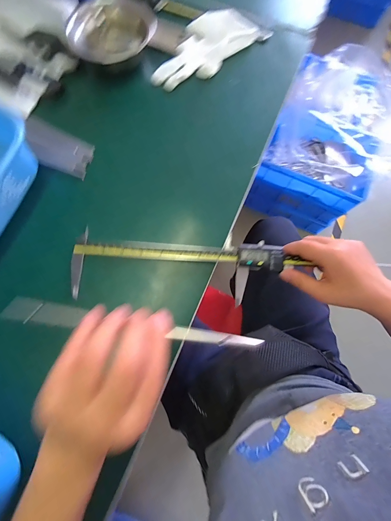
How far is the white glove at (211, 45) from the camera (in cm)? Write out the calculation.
Opposite edges: (152, 83), (247, 18)
True span ≈ 19.4 cm
Span in the image = sqrt((247 - 152)^2 + (83 - 18)^2) = 115 px
Focal length ≈ 250 px
Distance = focal length * true span / span in the image = 250 * 19.4 / 115 = 42.2 cm
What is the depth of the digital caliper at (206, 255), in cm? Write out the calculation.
Opposite edges: (70, 260), (312, 264)
True span ≈ 31.4 cm
Span in the image = sqrt((312 - 70)^2 + (264 - 260)^2) = 242 px
Distance = focal length * true span / span in the image = 250 * 31.4 / 242 = 32.4 cm
